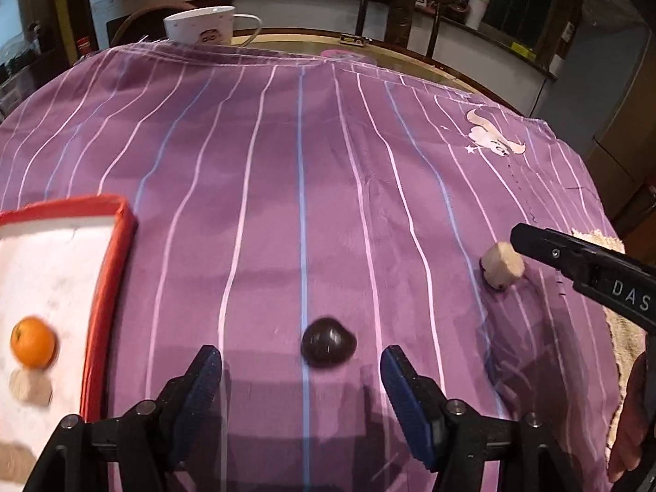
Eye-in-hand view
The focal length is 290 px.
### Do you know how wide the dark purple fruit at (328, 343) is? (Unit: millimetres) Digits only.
27

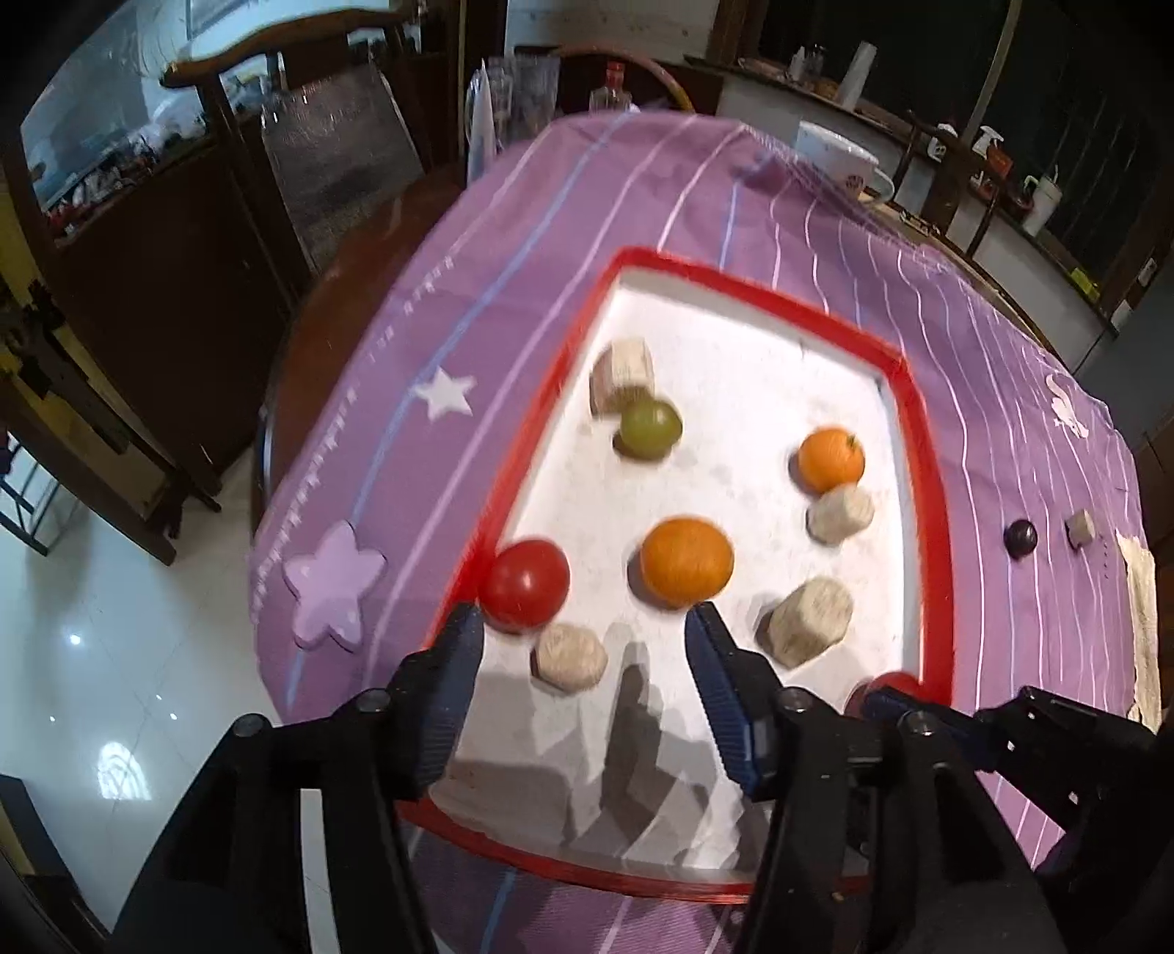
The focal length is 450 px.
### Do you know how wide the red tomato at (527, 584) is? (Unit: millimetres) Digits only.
28

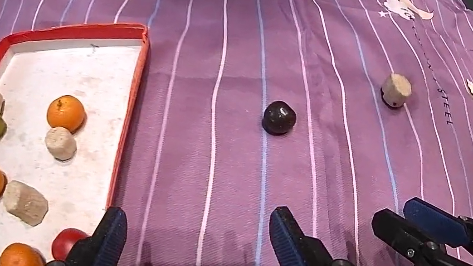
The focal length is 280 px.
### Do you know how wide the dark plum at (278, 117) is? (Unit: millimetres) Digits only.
30

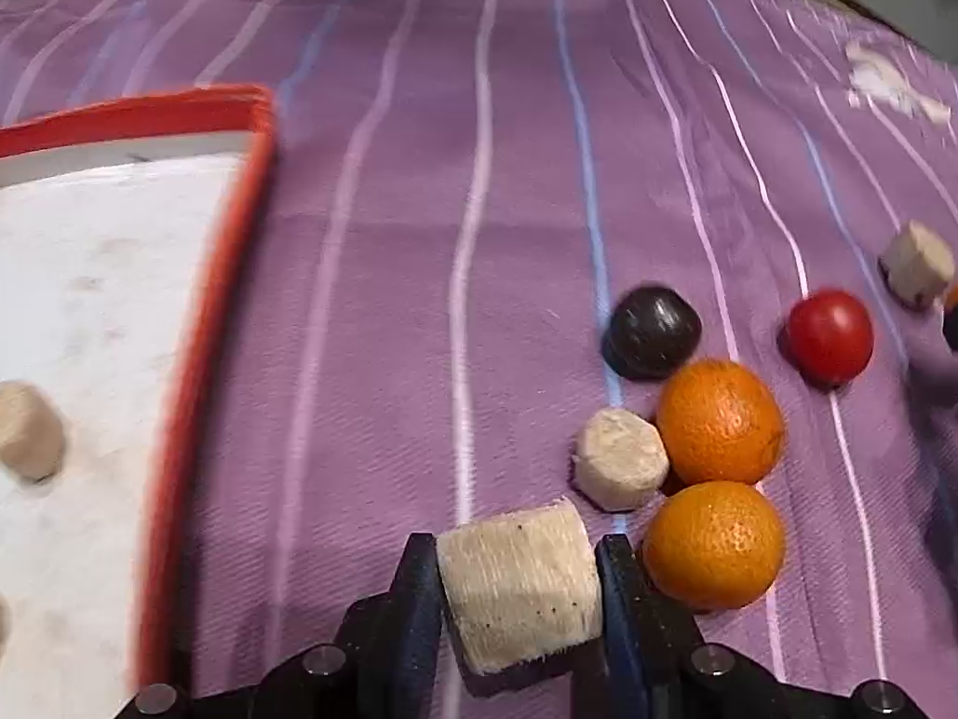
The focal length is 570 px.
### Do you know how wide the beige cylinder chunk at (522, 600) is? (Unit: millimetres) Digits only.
30

